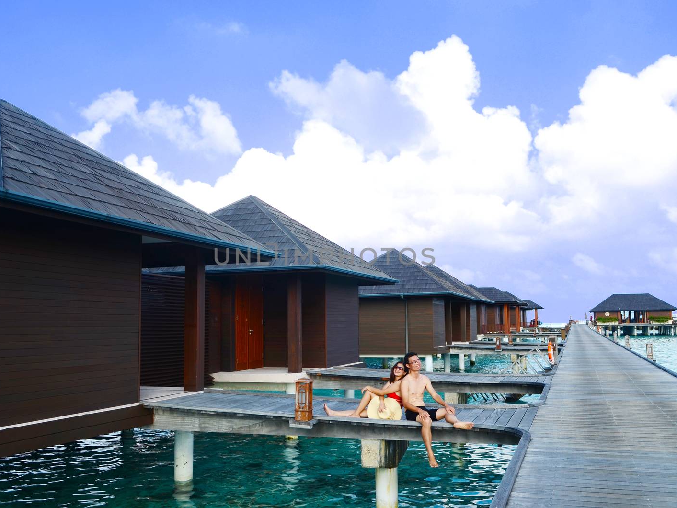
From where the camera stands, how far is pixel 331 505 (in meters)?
10.2

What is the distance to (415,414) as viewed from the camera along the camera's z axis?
30.6 ft

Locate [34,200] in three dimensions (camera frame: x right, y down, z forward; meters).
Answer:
(-3.97, -0.70, 7.47)

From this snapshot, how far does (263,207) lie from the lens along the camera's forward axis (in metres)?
19.7

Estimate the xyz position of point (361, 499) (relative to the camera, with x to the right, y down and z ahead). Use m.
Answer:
(0.41, 4.46, 10.56)

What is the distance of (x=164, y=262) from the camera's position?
14.4 metres

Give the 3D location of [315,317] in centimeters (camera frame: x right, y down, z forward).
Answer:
(-70, 196, 1786)

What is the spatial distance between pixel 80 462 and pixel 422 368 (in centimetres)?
2116

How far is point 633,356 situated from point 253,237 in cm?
2012

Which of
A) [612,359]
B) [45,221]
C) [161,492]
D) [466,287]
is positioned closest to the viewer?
[45,221]

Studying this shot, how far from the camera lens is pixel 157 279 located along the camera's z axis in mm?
14283

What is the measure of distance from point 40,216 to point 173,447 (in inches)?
334

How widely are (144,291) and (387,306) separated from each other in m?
18.7

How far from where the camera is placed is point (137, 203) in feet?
34.2

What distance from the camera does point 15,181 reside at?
24.9 feet

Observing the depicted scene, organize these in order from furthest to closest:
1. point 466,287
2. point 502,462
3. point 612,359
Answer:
point 466,287 > point 612,359 > point 502,462

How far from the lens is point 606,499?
5.84m

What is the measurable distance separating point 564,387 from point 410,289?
15.4m

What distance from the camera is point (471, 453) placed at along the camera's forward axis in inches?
569

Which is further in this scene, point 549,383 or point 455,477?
point 549,383

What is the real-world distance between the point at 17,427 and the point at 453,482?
8.20 meters

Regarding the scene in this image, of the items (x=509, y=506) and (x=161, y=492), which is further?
(x=161, y=492)

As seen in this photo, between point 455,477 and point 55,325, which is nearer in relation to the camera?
point 55,325
